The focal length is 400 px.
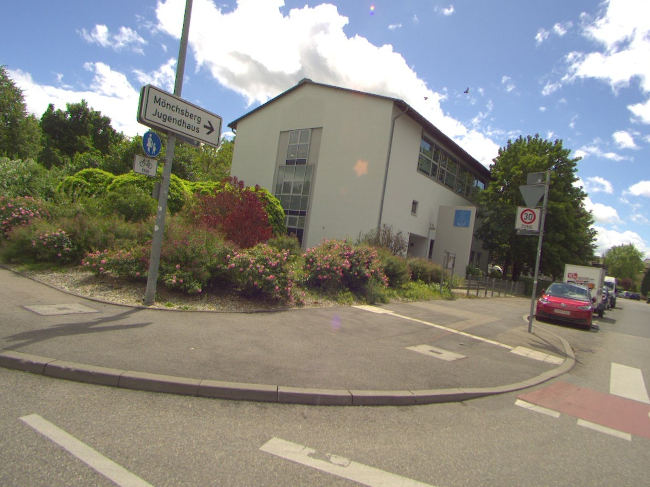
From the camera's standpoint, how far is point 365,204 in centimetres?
2630

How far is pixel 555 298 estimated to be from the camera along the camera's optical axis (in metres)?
14.5

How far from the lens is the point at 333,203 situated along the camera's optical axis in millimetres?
28000

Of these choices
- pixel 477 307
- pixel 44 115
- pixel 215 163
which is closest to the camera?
pixel 477 307

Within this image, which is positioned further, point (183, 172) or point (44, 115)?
point (44, 115)

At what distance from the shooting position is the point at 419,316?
10.2 meters

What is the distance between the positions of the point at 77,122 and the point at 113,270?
3708 centimetres

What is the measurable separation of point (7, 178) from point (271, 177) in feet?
54.3

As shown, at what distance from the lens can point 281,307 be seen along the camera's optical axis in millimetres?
8638

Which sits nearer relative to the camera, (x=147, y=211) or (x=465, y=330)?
(x=465, y=330)

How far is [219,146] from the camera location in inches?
324

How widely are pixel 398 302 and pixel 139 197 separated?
8958mm

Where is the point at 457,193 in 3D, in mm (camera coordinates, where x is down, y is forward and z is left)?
(-4176, 35025, -11588)

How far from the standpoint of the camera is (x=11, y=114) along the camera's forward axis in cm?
2596

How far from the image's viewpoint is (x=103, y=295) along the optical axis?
7.89m

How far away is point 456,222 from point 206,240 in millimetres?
24854

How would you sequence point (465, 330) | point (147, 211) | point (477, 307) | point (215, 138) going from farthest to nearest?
point (477, 307)
point (147, 211)
point (465, 330)
point (215, 138)

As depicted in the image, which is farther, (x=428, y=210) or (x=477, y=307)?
(x=428, y=210)

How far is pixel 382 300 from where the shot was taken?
12.1m

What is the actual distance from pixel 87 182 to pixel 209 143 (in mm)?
16989

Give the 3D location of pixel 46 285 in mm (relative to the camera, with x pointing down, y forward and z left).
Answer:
(859, 8626, 5921)

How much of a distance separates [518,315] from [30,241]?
15610 mm

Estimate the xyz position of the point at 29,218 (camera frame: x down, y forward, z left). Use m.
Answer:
(-0.75, 12.71, 9.22)
